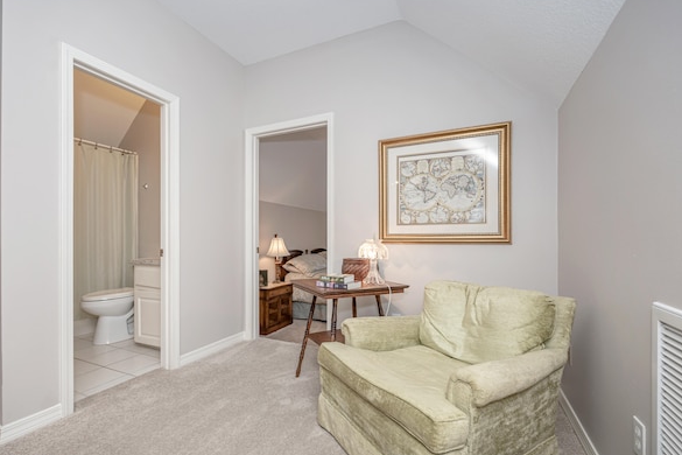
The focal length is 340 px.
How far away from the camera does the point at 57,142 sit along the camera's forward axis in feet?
5.94

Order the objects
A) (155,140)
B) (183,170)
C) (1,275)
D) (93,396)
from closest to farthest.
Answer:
(1,275) < (93,396) < (183,170) < (155,140)

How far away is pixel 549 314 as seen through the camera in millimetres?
1504

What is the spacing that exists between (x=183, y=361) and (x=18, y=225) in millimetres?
1440

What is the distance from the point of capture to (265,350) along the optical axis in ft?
9.54

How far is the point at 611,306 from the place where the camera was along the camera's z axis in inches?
54.9

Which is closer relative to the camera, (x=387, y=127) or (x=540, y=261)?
(x=540, y=261)

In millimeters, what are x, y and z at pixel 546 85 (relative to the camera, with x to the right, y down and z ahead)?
(1197, -826, 2062)

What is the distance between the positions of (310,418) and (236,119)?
2.57 metres

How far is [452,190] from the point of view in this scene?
8.04 ft

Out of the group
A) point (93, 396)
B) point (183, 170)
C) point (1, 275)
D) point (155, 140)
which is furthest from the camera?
point (155, 140)

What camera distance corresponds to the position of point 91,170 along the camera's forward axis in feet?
11.5

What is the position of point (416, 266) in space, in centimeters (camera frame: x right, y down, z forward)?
(56, 30, 258)

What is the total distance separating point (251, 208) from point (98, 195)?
1.77m

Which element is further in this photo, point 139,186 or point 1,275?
point 139,186

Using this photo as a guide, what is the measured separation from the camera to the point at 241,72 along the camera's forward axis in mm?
3285

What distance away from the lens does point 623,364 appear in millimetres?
1288

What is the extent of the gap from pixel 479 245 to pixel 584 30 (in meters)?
1.31

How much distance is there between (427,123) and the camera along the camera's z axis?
2.56 metres

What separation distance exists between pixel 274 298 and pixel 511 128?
104 inches

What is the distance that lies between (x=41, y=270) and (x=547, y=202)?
2936mm

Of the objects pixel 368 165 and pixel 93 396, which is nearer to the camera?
pixel 93 396

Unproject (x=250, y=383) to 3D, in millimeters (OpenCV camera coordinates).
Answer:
(-617, 1054, 2268)
